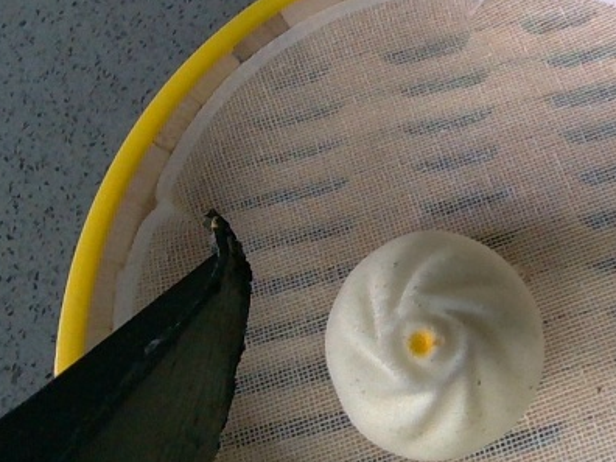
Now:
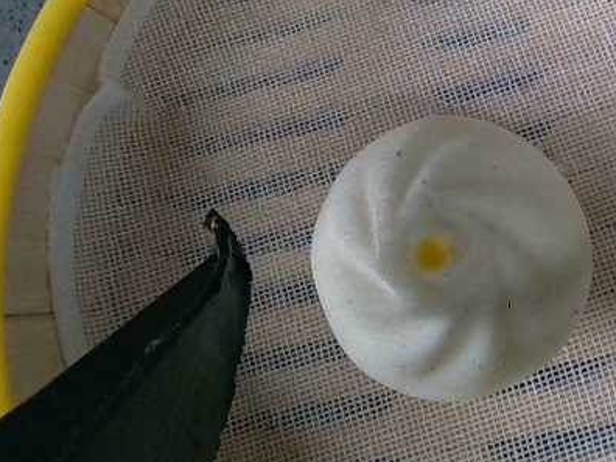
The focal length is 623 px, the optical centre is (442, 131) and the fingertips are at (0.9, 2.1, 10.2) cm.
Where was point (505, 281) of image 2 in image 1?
[476, 364]
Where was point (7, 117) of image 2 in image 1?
[89, 233]
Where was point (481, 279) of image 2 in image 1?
[458, 363]
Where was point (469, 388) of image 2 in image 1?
[448, 450]
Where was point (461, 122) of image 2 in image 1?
[443, 237]
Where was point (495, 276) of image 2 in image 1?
[468, 360]
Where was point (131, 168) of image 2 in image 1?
[175, 268]
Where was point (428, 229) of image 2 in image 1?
[418, 324]
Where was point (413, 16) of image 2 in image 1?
[405, 144]
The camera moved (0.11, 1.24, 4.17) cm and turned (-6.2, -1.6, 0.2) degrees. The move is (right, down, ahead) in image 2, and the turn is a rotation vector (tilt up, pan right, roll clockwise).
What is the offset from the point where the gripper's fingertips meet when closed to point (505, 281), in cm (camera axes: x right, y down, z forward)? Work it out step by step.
In image 1: (476, 364)
Lens distortion: small
With the camera's turn undone = (476, 364) rotated by (6.2, 1.6, -0.2) degrees = (493, 290)
Disparity in x = 493 - 505 = -12 px
Pixels from centre = 493 - 442 = 51 px
Depth = (focal length * move right - pixels from centre * move ahead) / disparity = (623 * 0.11 - 51 * 4.17) / (-12) = (68.53 - 212.67) / (-12) = -144.14 / (-12) = 12.0 cm
Right of the camera = (x - centre x) * depth / focal length = (505 - 442) * 12.0 / 623 = 1.2 cm
Down from the camera = (y - centre y) * depth / focal length = (281 - 131) * 12.0 / 623 = 2.9 cm
Offset = (right, down, depth) - fingertips = (1.2, 2.9, 12.0) - (0.9, 2.1, 10.2) = (0.3, 0.8, 1.8) cm
Would closing now pinch that exact spot? maybe
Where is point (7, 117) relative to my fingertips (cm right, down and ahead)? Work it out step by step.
In image 1: (89, 233)
Lens distortion: small
With the camera's turn undone = (89, 233) rotated by (6.2, 1.6, -0.2) degrees = (116, 165)
Disparity in x = 116 - 7 = 109 px
Pixels from centre = 116 - 442 = -326 px
Depth = (focal length * move right - pixels from centre * move ahead) / disparity = (623 * 0.11 - (-326) * 4.17) / 109 = (68.53 - (-1359.42)) / 109 = 1427.95 / 109 = 13.1 cm
Right of the camera: about -9.3 cm
Down from the camera: about -0.3 cm
Offset = (right, down, depth) - fingertips = (-9.3, -0.3, 13.1) - (0.9, 2.1, 10.2) = (-10.2, -2.4, 2.9) cm
Would closing now pinch that exact spot? no
